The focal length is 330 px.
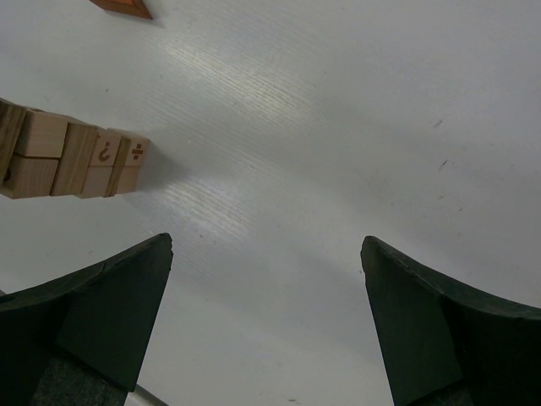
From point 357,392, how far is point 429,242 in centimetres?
16.6

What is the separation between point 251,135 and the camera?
1.062 feet

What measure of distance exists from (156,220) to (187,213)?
36 mm

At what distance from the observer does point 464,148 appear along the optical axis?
0.946ft

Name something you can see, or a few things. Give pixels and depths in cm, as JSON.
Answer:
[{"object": "tower", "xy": [72, 157], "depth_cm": 25.6}]

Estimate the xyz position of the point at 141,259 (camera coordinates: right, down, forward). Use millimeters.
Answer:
(-49, 21, 118)

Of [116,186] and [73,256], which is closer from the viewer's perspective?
[116,186]

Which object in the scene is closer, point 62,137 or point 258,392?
point 62,137

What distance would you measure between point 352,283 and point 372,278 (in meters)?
0.20

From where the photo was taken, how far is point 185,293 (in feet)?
1.16

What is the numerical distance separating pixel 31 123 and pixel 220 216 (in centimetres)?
17.4

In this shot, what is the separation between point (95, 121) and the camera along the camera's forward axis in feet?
1.16

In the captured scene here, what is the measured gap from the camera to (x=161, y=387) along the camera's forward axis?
371 millimetres

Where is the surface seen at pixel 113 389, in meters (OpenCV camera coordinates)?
(-0.050, 0.057, 0.099)

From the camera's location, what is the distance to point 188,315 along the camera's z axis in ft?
1.17

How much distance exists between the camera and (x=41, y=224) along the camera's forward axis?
0.38m

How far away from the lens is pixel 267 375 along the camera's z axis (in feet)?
1.13
